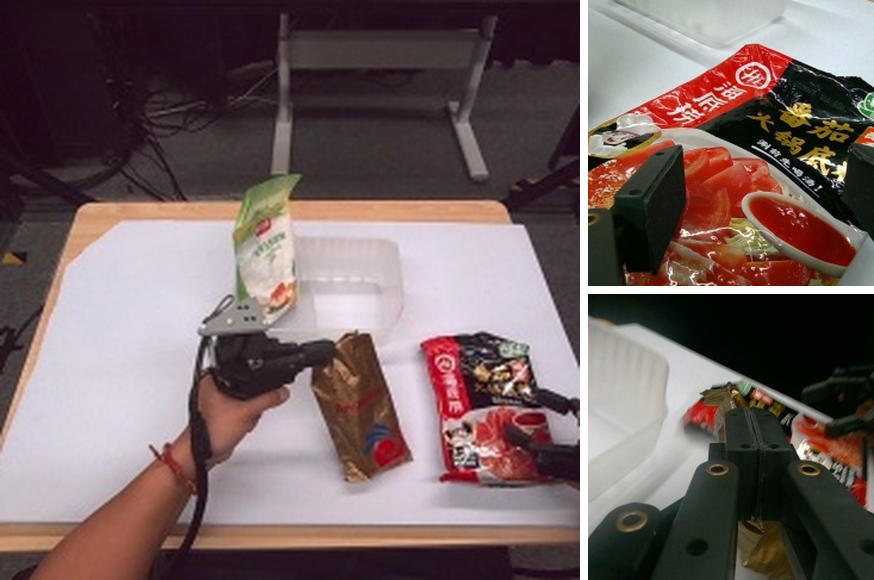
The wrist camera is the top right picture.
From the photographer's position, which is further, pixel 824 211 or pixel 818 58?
pixel 818 58

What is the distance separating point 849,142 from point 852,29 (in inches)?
8.99

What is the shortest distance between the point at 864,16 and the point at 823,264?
1.145 feet

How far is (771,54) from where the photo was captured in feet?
0.654

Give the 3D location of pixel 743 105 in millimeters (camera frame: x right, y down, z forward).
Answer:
(8, -24, 163)

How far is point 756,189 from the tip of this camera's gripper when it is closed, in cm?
1.4

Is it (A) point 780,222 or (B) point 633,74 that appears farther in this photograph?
(B) point 633,74

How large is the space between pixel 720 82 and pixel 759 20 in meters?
0.143

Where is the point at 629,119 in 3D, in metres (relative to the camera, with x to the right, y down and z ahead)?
(-0.056, -0.013, 0.146)

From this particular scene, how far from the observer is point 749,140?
13.7 cm

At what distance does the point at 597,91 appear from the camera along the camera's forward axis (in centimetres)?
22.3

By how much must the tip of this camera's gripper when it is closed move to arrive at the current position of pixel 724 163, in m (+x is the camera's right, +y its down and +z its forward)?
(-0.017, 0.003, 0.009)

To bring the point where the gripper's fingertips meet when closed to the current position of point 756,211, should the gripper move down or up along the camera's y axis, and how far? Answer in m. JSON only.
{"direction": "down", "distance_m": 0.021}

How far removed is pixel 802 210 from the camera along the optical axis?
0.358 ft

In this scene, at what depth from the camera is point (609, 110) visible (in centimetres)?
20.7

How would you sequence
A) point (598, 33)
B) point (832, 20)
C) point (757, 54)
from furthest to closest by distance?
point (832, 20)
point (598, 33)
point (757, 54)

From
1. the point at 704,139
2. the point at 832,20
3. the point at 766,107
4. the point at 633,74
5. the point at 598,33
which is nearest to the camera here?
the point at 704,139

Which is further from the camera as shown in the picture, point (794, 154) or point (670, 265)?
point (794, 154)

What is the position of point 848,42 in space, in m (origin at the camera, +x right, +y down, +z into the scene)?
(0.132, -0.113, 0.284)

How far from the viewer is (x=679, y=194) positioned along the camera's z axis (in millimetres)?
88

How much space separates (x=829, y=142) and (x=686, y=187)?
8.5 centimetres

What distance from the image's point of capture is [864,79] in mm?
237

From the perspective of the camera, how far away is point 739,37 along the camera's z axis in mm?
277

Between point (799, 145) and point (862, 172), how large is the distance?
6.5cm

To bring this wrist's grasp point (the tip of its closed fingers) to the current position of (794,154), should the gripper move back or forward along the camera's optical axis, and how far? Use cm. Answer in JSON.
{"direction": "forward", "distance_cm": 2.8}

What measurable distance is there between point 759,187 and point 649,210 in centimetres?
6.0

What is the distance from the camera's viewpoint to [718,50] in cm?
26.8
